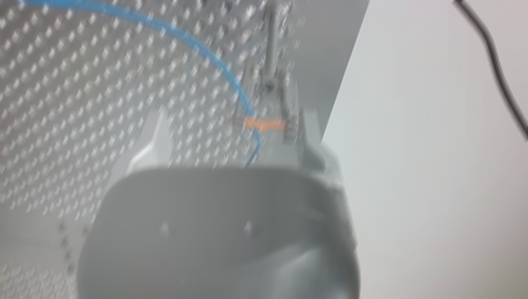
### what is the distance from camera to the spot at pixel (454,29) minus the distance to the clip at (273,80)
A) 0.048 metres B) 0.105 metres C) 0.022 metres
B)

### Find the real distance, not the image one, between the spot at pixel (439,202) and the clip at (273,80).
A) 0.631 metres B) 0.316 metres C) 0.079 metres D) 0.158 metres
B)

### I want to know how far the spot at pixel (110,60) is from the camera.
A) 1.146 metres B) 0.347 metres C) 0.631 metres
B)

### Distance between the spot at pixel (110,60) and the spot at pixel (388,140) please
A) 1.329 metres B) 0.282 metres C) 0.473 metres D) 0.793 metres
B)

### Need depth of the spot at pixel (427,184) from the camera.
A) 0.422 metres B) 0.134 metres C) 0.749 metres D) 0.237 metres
A)

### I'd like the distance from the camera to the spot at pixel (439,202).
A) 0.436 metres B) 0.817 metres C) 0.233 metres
A)

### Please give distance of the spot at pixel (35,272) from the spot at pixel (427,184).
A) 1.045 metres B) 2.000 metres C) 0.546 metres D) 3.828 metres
C)

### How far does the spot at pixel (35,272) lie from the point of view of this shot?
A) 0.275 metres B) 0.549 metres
B)

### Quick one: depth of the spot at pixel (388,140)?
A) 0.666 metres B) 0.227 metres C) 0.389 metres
C)

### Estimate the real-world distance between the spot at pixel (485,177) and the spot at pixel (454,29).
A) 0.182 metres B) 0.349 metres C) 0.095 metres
A)

